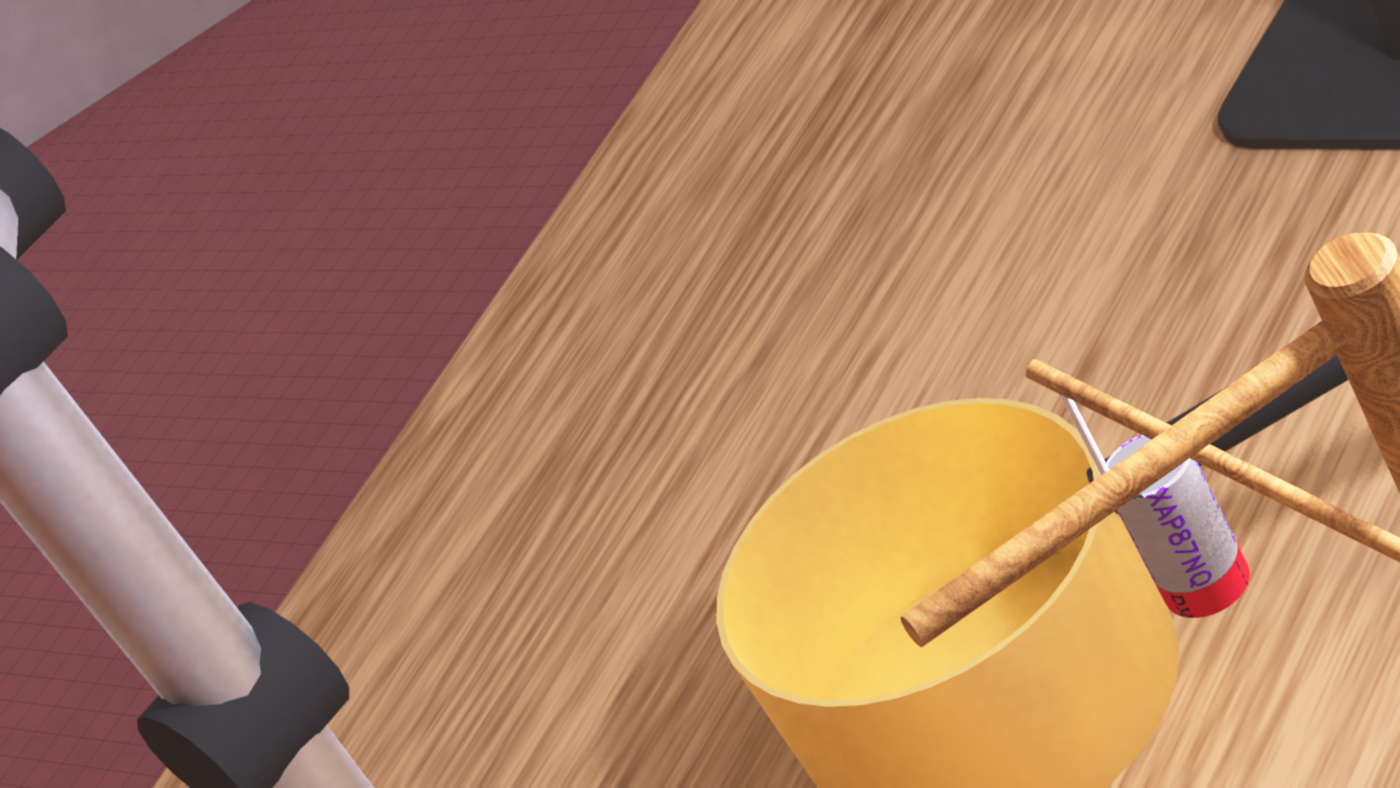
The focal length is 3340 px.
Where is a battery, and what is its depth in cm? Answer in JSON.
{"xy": [1184, 540], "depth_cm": 92.8}
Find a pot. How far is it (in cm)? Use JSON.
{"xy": [907, 542], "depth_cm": 145.7}
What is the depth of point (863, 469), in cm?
143.3
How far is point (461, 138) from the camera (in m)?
3.79
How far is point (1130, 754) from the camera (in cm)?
134.6
